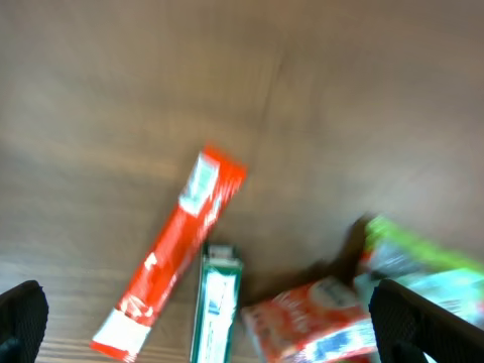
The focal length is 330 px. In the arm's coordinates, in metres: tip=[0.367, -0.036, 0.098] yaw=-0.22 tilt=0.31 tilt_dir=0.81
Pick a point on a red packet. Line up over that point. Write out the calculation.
Red packet: pixel (217, 176)
Going straight down, the gripper lands at: (178, 198)
Offset right in the image ≈ 0.024 m
Offset up in the image ≈ 0.015 m
Image right, in the arm's axes = (cos(yaw), sin(yaw)) = (cos(-0.22), sin(-0.22)) = (0.976, -0.218)
Image up, in the arm's axes = (-sin(yaw), cos(yaw)) = (0.218, 0.976)
Move = offset right × image right + offset up × image up = 0.024 × (0.976, -0.218) + 0.015 × (0.218, 0.976) = (0.027, 0.009) m
Target = tip + move = (0.367, -0.036) + (0.027, 0.009) = (0.394, -0.027) m
Distance to move = √(0.027² + 0.009²) = 0.028 m
Lined up before moving (within 0.02 m)? 0.028 ≥ 0.02, so no
